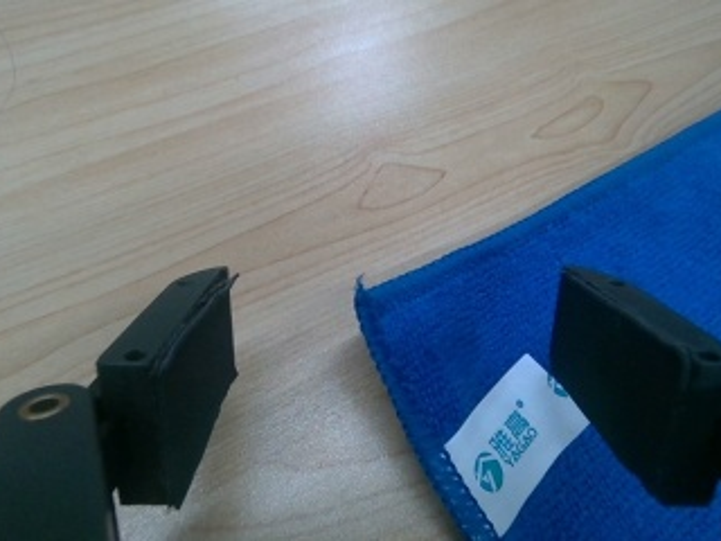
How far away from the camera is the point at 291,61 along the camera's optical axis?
176 millimetres

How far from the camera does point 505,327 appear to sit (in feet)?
0.422

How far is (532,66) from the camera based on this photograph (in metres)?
0.188

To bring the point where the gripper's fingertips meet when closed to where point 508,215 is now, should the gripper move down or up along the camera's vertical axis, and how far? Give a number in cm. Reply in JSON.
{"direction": "up", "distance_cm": 2.4}

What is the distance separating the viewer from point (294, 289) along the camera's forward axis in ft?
0.422

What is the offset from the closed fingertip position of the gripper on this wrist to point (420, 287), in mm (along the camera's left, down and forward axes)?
(-11, -3, 18)

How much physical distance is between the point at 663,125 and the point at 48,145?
8.14 inches

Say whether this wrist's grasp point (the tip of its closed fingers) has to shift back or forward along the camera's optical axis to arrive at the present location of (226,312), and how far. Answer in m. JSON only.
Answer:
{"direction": "back", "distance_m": 0.023}

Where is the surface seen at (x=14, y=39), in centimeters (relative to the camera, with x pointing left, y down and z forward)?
(12.3, -8.3, 16.8)

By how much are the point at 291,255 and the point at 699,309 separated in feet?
0.355

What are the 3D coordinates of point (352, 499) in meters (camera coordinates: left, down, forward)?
(0.002, 0.049, 0.105)

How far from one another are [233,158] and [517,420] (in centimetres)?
10.9

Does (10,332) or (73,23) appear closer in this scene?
(10,332)

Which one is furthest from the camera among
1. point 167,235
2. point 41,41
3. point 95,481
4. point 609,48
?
point 609,48

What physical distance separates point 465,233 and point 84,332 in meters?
0.105

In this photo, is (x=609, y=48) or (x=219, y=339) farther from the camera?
(x=609, y=48)

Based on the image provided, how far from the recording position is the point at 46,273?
12.4 centimetres

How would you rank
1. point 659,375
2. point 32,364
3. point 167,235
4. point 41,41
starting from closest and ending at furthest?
point 659,375 < point 32,364 < point 167,235 < point 41,41

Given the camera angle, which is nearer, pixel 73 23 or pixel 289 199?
pixel 289 199

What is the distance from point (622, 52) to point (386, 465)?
18.7 cm

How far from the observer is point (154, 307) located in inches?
3.10

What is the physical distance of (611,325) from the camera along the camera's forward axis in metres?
0.081

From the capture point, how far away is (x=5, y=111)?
15.0cm

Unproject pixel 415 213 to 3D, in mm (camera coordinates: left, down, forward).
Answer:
(-16, -17, 146)

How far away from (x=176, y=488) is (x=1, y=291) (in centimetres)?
8.5

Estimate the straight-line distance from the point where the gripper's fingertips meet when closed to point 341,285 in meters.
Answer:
0.020

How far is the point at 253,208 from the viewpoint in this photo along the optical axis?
0.462 feet
